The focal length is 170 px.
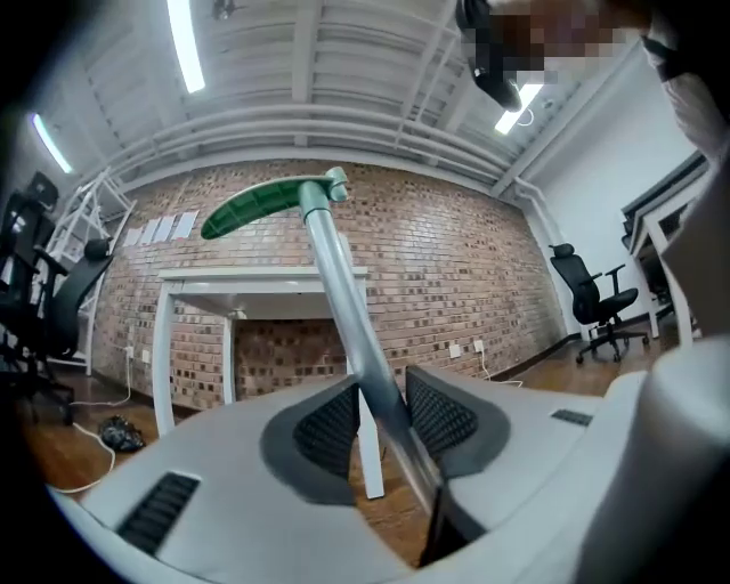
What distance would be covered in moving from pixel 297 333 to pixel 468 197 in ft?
7.63

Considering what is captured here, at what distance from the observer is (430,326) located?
3.802 feet

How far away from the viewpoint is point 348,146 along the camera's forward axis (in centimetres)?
164.2

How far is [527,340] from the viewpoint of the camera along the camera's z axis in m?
1.32

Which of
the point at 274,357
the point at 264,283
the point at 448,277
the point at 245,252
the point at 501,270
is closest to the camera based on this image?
the point at 264,283

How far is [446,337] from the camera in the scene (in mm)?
1159

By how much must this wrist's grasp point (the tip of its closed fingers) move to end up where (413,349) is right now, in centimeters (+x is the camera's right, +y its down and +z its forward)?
(27.0, 35.2, 97.0)

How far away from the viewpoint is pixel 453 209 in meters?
1.66

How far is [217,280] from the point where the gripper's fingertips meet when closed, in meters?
0.60

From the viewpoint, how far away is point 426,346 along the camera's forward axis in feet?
3.63

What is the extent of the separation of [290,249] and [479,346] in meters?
1.60

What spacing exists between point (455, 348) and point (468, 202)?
5.585ft

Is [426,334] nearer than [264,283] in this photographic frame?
No

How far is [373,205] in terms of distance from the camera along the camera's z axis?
141.6 centimetres

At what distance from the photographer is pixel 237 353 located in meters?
0.83

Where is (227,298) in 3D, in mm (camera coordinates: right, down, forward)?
(-505, 35, 498)

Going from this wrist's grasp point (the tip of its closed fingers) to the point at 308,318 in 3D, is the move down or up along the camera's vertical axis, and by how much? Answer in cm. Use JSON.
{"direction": "down", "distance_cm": 12.8}

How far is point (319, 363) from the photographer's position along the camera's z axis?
36.91 inches

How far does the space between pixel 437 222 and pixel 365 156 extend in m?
1.11

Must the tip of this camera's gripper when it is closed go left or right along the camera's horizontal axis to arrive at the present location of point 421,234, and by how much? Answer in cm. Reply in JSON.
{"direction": "right", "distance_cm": 42.6}

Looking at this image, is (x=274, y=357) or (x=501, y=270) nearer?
(x=274, y=357)

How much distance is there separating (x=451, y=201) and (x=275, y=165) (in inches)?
74.17

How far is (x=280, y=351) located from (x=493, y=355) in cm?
157.3

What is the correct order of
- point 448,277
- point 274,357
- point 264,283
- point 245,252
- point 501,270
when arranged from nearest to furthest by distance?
point 264,283 < point 274,357 < point 245,252 < point 448,277 < point 501,270

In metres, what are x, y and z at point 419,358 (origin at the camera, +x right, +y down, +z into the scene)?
(0.316, 0.467, 1.067)

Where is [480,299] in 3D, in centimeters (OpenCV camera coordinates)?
(94.6, 9.6, 133.9)

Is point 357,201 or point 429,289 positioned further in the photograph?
point 357,201
